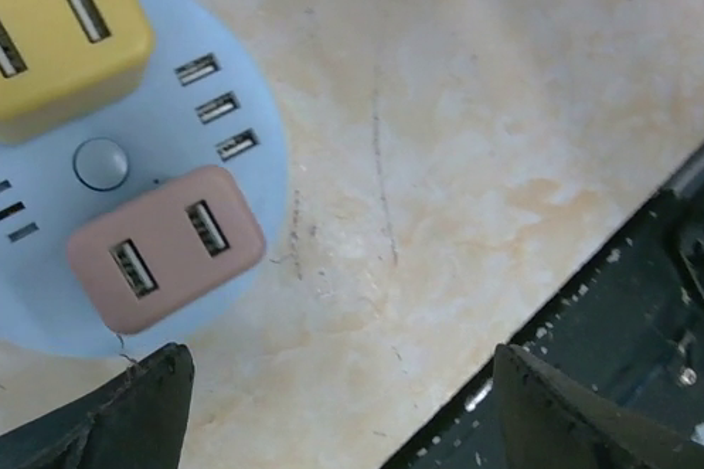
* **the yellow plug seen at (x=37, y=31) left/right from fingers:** 6 cm to the left
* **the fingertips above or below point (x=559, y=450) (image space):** above
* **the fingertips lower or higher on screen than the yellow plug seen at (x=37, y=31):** lower
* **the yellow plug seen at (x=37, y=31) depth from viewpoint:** 12 cm
